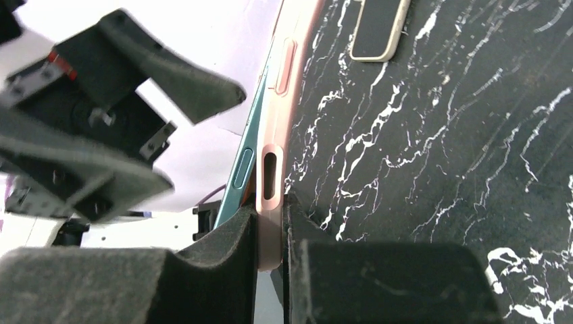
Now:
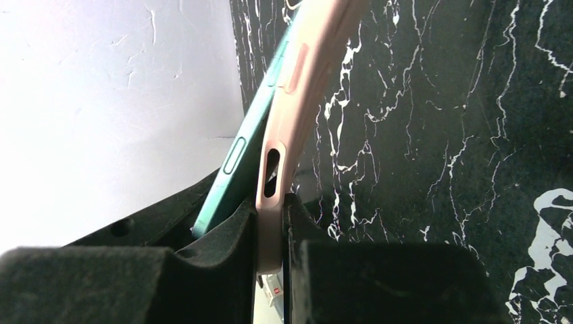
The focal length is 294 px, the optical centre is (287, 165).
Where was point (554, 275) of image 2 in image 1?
hidden
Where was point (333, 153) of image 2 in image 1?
[341, 179]
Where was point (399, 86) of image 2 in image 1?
[420, 147]
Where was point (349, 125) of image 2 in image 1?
[366, 162]
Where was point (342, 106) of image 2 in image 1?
[365, 146]
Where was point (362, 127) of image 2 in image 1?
[377, 167]
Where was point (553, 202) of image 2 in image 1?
[500, 256]
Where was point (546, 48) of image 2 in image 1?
[525, 159]
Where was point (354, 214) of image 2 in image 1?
[341, 233]
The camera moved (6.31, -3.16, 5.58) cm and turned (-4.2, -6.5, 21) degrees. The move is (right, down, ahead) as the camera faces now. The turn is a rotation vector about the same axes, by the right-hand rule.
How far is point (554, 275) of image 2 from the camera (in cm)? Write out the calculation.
Match in image 1: hidden, so can't triangulate
Depth by eye ≈ 15.4 cm
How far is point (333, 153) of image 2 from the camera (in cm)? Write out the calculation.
Match in image 1: (341, 179)
Lens distortion: small
With the camera's turn undone = (341, 179) rotated by (4.2, 6.5, -21) degrees = (373, 131)
Disparity in x = 373 − 333 = 40 px
Pixels from centre = 373 − 287 = 86 px
Depth = (focal length × move right − pixels from centre × move ahead) ÷ disparity = (294 × 6.31 − 86 × 5.58) ÷ 40 = (1855.14 − 479.88) ÷ 40 = 1375.26 ÷ 40 = 34.4 cm
